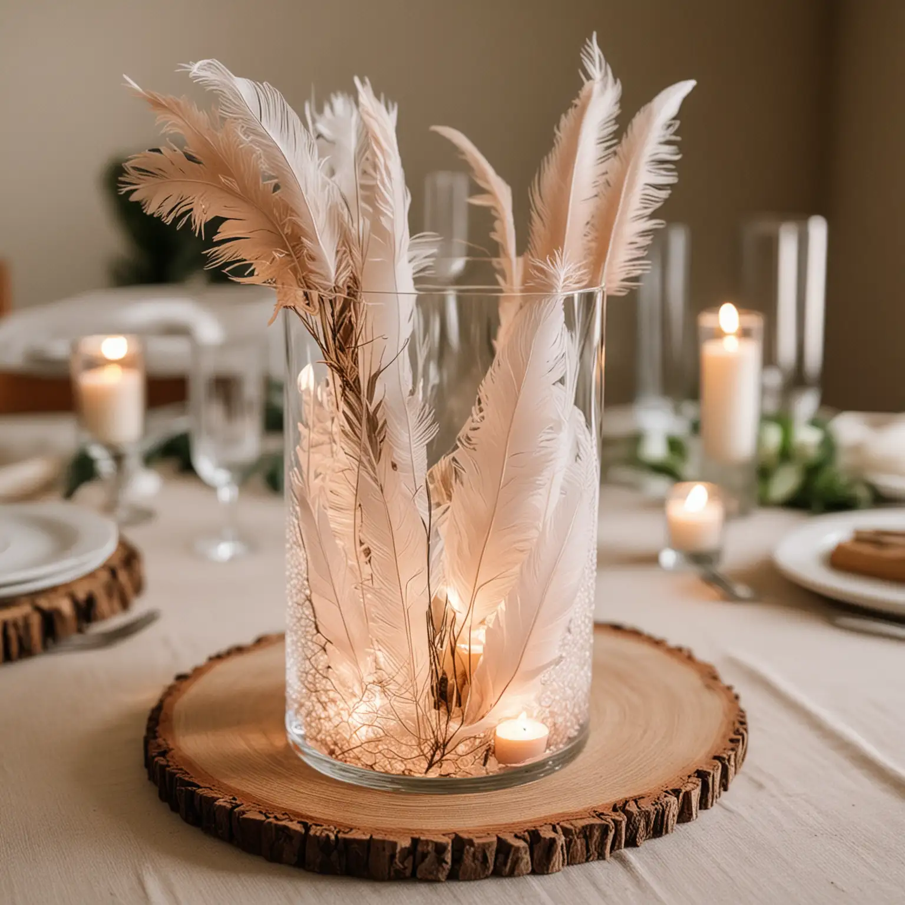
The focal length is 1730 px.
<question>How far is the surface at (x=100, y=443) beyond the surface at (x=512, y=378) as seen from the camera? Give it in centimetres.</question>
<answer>~64.9 cm</answer>
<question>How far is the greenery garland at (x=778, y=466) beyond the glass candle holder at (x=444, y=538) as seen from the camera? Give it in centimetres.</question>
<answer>~63.9 cm</answer>
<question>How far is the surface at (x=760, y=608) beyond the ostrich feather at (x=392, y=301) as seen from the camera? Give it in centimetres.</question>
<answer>~35.1 cm</answer>
